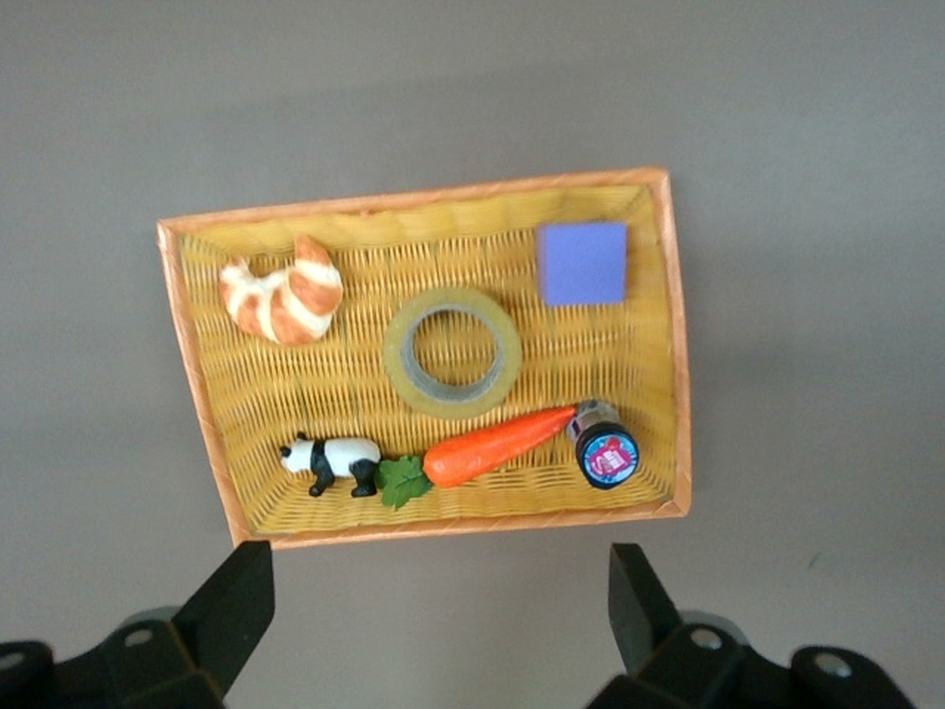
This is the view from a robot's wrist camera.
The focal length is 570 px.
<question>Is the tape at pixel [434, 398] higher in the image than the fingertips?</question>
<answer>yes</answer>
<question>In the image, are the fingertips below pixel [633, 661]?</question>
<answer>no</answer>
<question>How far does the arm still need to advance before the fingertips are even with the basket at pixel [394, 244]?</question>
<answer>approximately 343 mm</answer>
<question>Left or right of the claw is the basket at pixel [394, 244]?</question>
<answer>left</answer>
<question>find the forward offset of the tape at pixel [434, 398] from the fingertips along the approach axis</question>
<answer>approximately 314 mm</answer>
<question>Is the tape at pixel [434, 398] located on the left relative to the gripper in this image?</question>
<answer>yes</answer>
